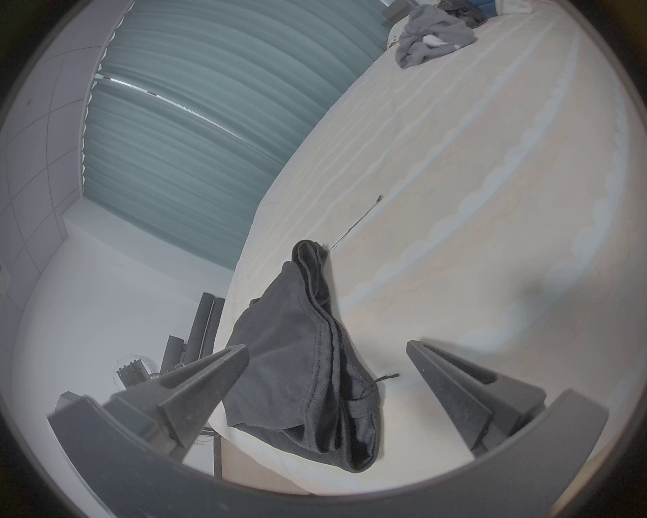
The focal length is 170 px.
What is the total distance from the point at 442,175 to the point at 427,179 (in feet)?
0.046

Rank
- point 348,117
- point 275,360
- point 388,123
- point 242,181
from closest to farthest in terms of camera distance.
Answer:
point 275,360 → point 388,123 → point 348,117 → point 242,181

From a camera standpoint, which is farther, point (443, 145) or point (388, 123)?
point (388, 123)

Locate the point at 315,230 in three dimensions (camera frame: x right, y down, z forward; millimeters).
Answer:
(-12, -46, 273)

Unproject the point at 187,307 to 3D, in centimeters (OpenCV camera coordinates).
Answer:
(-173.3, 60.4, 183.8)

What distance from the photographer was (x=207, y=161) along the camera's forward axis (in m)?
1.293

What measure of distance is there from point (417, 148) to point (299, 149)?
3.346 ft

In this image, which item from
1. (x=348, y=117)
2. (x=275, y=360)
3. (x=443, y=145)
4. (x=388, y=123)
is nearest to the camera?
(x=443, y=145)

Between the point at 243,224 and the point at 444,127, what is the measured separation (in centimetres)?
203.2

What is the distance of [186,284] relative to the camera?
1.814 metres

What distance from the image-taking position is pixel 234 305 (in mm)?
534

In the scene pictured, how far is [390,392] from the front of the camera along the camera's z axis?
0.294 feet

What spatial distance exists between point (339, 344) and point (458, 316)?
9.1 centimetres

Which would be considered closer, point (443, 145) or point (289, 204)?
point (443, 145)

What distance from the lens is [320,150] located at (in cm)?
49.3

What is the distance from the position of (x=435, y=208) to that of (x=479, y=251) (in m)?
0.050

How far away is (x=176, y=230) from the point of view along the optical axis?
177.2 cm

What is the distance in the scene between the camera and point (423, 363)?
69 millimetres

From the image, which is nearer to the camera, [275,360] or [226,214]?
[275,360]

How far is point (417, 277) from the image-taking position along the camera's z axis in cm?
11.2

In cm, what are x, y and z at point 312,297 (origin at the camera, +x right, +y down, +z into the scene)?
(-1.2, 3.8, 17.8)

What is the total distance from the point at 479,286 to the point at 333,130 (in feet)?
2.008

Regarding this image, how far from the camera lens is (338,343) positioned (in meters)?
0.136
